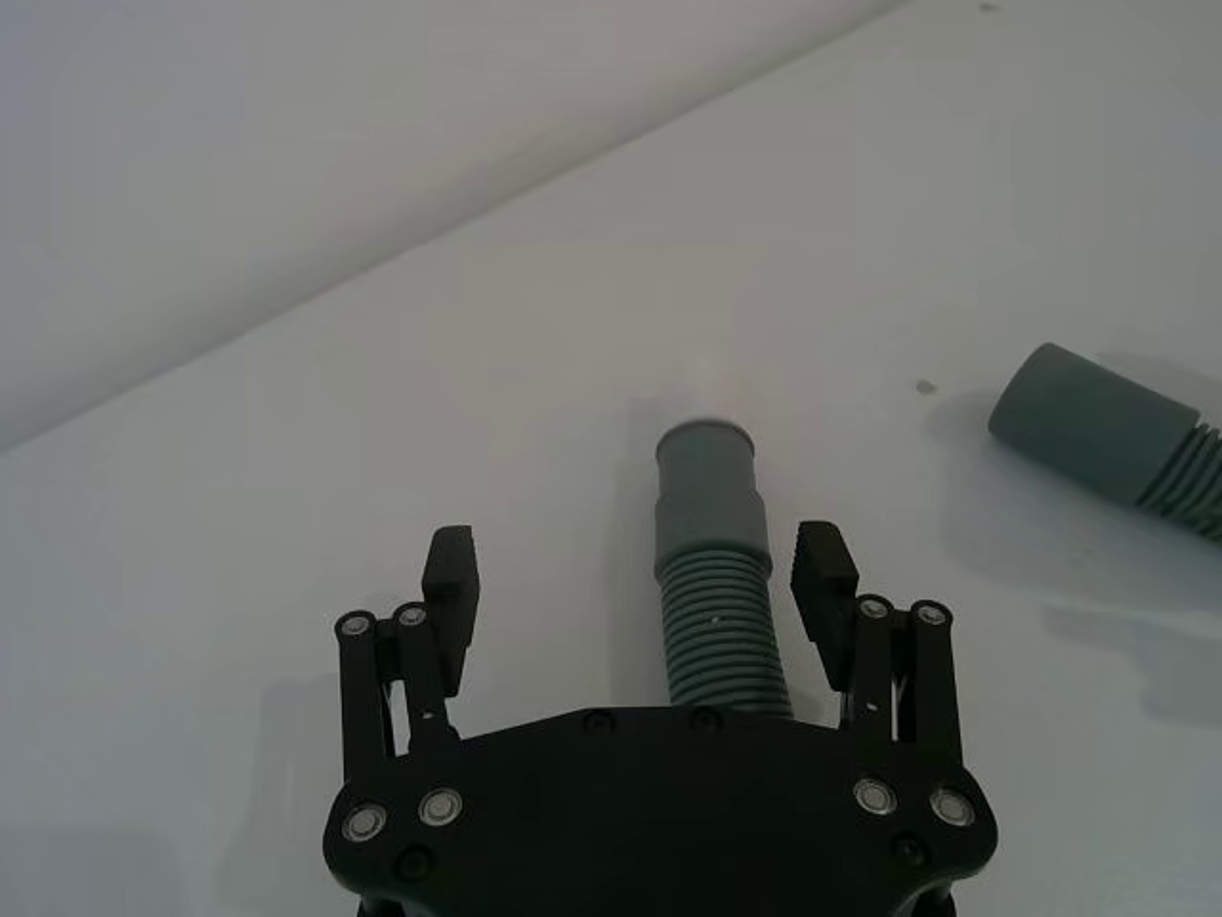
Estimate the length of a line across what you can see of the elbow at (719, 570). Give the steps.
Real span ~ 2.6 cm
Edge pixels: (655, 579), (770, 564)
Span in pixels = sqrt((770 - 655)**2 + (579 - 564)**2) = 116 px
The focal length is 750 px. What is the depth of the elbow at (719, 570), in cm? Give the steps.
Depth = focal length * real span / span in pixels = 750 * 2.6 / 116 = 16.8 cm
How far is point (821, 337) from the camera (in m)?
0.243
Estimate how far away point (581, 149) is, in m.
0.318
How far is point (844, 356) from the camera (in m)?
0.238
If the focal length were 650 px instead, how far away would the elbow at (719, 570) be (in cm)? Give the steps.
Depth = focal length * real span / span in pixels = 650 * 2.6 / 116 = 14.6 cm
